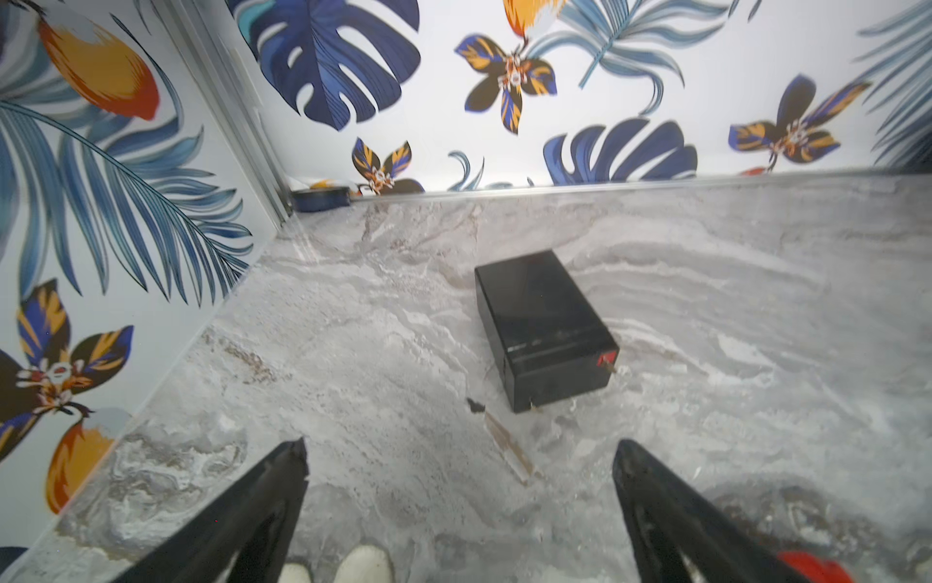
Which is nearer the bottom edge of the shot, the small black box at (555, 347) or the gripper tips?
The gripper tips.

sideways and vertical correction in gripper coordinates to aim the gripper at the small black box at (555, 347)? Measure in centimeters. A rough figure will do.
Right: 6 centimeters and down: 4 centimeters.

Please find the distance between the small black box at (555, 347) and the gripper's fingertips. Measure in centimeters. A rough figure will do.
13 centimeters.

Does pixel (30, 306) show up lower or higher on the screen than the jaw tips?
Higher.

